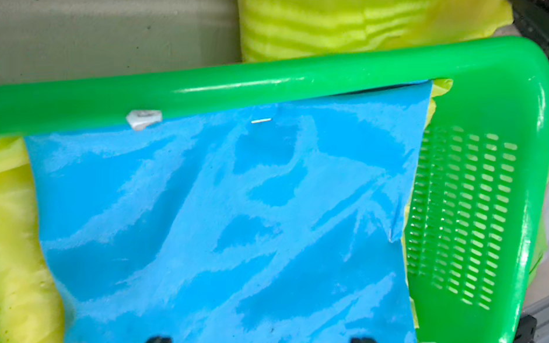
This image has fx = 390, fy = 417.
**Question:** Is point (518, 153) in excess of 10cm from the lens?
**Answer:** Yes

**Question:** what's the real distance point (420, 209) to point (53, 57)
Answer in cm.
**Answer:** Somewhere around 28.3cm.

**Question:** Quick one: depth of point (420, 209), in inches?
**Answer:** Roughly 13.1in.

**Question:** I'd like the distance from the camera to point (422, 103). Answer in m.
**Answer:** It's roughly 0.240m from the lens.

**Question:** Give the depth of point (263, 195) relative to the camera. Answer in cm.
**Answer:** The camera is 21.3cm from point (263, 195).

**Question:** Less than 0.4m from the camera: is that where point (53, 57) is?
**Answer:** Yes

